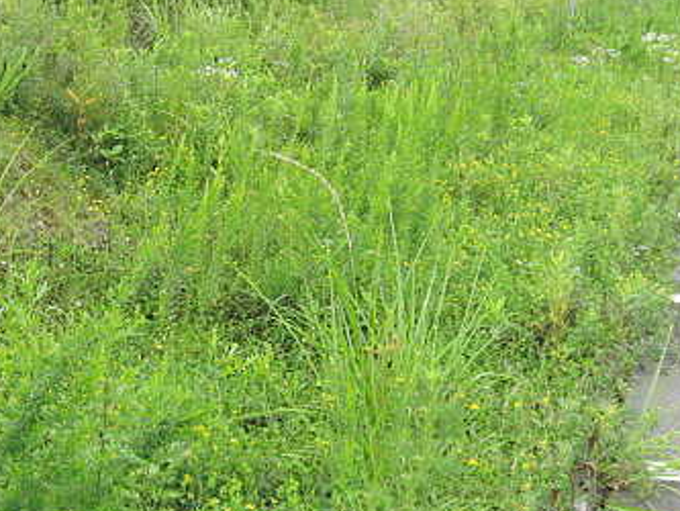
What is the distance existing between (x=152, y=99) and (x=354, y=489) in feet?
13.6

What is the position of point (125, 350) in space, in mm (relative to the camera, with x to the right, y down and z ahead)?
(-860, 380, 4711)

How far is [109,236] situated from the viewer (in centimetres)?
616

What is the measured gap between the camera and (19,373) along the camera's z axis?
3.83 m

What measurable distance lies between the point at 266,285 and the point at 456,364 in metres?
1.23

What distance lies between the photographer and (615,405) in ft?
16.7

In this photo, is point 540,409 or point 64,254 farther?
point 64,254

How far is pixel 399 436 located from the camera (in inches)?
159

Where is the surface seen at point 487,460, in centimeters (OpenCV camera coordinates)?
(52, 73, 429)

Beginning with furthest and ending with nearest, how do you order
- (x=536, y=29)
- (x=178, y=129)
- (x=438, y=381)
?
(x=536, y=29), (x=178, y=129), (x=438, y=381)

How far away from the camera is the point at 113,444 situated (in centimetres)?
324

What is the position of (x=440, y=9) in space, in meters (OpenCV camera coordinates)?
(1.31, -3.22, 15.37)

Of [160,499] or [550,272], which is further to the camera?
[550,272]

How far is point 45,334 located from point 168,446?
2.97 ft

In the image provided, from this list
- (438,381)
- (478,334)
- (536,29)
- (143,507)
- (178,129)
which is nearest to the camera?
(143,507)

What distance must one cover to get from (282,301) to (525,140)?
445 cm

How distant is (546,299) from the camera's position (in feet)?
19.5

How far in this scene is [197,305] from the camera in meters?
5.40

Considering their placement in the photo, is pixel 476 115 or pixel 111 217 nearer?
pixel 111 217

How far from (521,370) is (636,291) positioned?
1.20 metres

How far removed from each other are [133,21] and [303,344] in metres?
5.30

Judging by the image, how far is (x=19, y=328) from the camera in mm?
4798

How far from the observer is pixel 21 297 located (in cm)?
532
